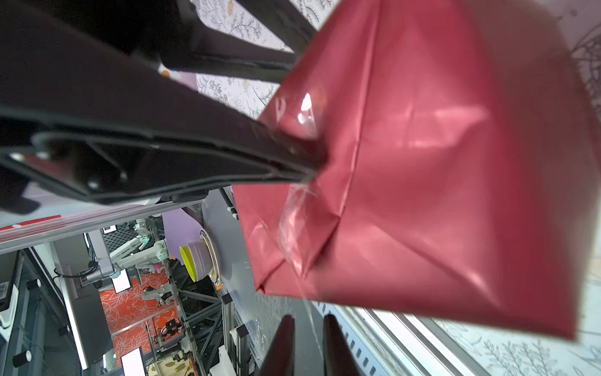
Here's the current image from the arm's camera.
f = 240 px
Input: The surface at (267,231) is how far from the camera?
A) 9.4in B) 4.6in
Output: B) 4.6in
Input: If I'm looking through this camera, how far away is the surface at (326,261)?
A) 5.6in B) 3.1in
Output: B) 3.1in
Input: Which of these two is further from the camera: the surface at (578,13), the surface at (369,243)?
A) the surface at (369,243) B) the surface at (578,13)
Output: B) the surface at (578,13)
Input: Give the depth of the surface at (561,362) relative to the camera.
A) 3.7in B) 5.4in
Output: B) 5.4in
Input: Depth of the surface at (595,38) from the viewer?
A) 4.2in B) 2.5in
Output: A) 4.2in
